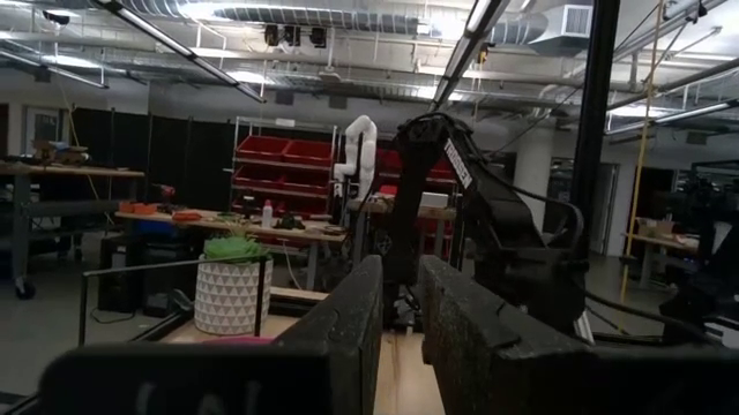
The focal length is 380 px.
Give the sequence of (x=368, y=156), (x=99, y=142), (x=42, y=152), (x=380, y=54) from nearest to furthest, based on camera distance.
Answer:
1. (x=368, y=156)
2. (x=42, y=152)
3. (x=99, y=142)
4. (x=380, y=54)

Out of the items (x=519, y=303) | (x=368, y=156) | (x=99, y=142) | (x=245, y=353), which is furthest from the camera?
(x=99, y=142)

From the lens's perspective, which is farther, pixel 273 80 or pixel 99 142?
pixel 273 80

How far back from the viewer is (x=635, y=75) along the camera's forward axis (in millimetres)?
3635

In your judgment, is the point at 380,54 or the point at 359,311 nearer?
the point at 359,311

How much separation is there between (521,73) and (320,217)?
8.724ft

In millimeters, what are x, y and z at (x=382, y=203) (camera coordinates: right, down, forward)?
(73, -54, 2625)

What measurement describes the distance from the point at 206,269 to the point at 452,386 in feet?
2.126

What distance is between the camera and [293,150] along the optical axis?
363.8cm

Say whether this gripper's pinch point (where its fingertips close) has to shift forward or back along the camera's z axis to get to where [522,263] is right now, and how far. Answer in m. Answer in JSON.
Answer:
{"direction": "forward", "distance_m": 0.307}

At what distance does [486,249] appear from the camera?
455 millimetres

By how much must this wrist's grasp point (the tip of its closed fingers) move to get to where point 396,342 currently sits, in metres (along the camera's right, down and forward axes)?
(0.035, 0.225, 0.581)

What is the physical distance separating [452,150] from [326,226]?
2.593 m

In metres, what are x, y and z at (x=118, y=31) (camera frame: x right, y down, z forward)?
(-2.731, -1.934, 3.972)

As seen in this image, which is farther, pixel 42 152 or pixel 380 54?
pixel 380 54

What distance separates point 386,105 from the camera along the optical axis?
4.724 m

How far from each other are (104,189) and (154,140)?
62.3cm

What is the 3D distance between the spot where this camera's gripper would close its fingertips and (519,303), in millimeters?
349

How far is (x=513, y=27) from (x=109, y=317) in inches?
152.02

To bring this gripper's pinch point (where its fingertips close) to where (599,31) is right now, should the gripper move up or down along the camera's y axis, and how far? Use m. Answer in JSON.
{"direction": "up", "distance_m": 0.365}

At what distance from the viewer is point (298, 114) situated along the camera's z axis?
4686 mm

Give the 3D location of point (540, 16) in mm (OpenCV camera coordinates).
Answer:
(1439, -1663, 3160)

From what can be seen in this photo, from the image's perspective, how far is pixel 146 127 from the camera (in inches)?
139.90

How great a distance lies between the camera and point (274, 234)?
272.9 cm

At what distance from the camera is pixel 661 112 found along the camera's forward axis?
4237mm

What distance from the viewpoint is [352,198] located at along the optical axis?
271.9cm

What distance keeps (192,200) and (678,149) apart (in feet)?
17.496
